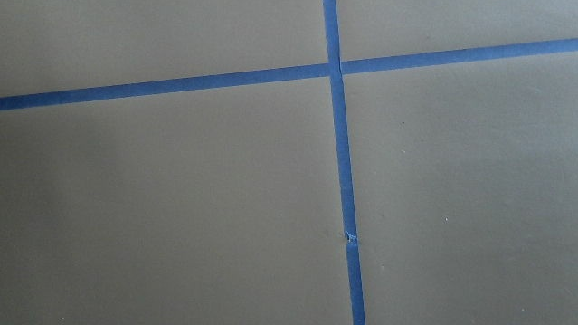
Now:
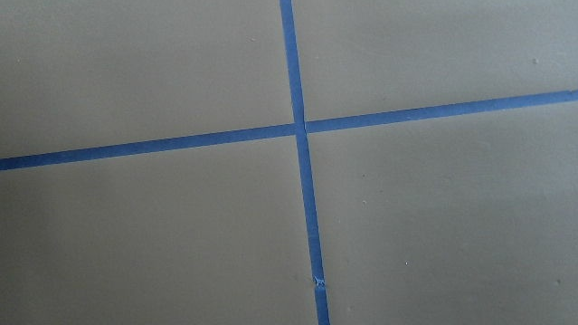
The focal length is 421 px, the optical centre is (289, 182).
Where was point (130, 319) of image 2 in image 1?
[146, 274]
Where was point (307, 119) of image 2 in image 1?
[342, 59]
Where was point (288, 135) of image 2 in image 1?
[321, 76]
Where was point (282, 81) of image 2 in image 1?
[316, 16]
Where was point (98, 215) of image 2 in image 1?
[111, 161]
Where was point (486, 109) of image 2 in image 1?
[539, 52]
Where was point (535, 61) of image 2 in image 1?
out of view
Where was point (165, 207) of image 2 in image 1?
[185, 154]
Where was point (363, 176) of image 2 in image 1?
[402, 124]
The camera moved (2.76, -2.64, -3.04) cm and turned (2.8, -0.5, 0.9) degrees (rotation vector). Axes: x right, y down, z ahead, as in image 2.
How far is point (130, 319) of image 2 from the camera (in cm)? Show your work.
Same point in image 1: (146, 274)
Lens distortion: small
With the camera's turn undone = (146, 274) rotated by (-2.8, 0.5, -0.9) degrees = (150, 298)
Shift in y = 298 - 319 = -21 px
Pixels from centre = 298 - 182 = 116 px
Depth = (focal length × move down - pixels from centre × move ahead) / shift = (421 × (-2.64) - 116 × (-3.04)) / (-21) = (-1111.44 - (-352.64)) / (-21) = -758.8 / (-21) = 36.1 cm
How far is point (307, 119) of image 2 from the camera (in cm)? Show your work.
Same point in image 1: (342, 59)
Lens distortion: small
With the camera's turn undone = (342, 59) rotated by (-2.8, 0.5, -0.9) degrees = (343, 80)
Shift in y = 80 - 119 = -39 px
Pixels from centre = 80 - 182 = -102 px
Depth = (focal length × move down - pixels from centre × move ahead) / shift = (421 × (-2.64) - (-102) × (-3.04)) / (-39) = (-1111.44 - 310.08) / (-39) = -1421.52 / (-39) = 36.4 cm
